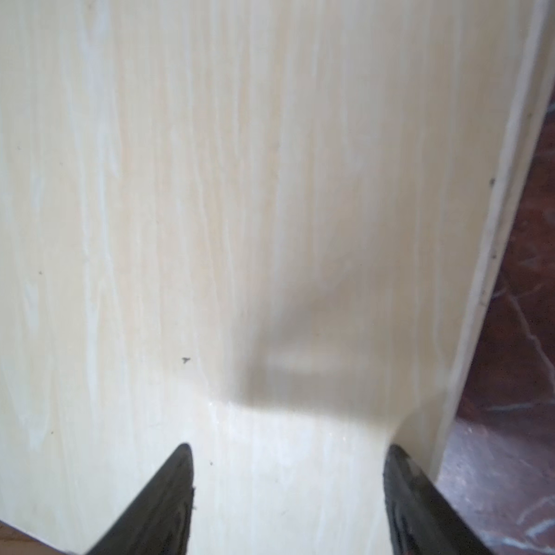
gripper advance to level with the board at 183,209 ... 36 millimetres
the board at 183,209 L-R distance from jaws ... 34 millimetres left
